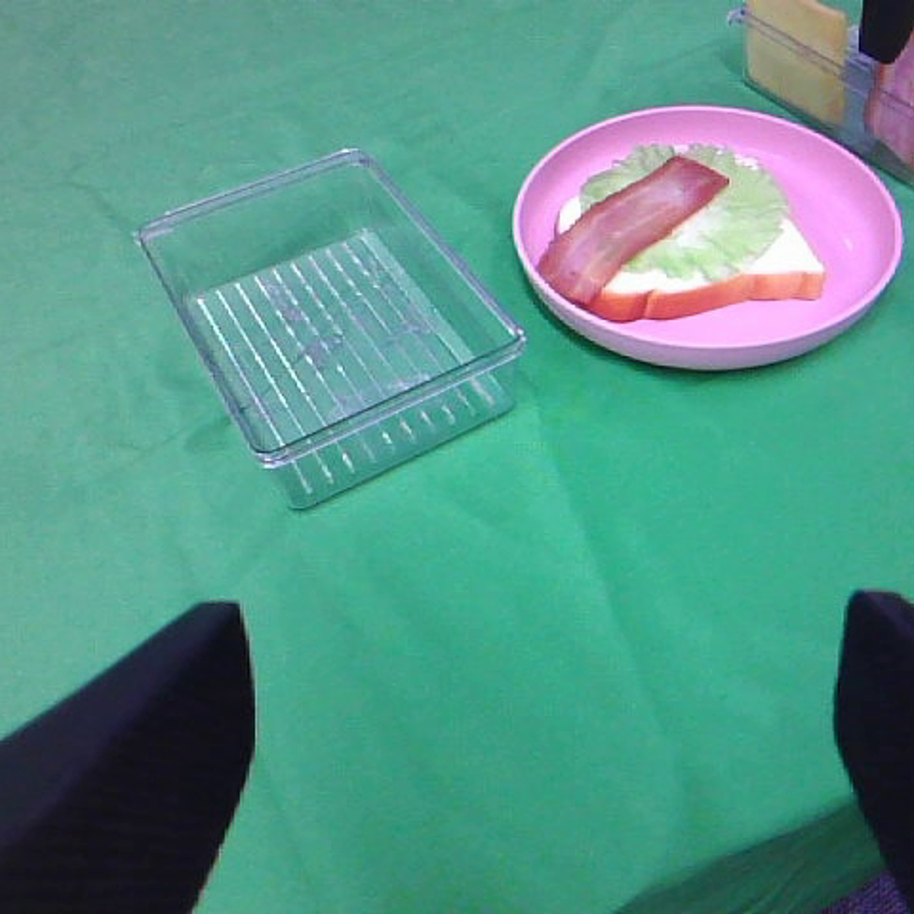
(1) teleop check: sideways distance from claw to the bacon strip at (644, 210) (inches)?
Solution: Right by 2.5in
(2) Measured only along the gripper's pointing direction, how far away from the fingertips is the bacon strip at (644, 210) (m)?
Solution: ~0.426m
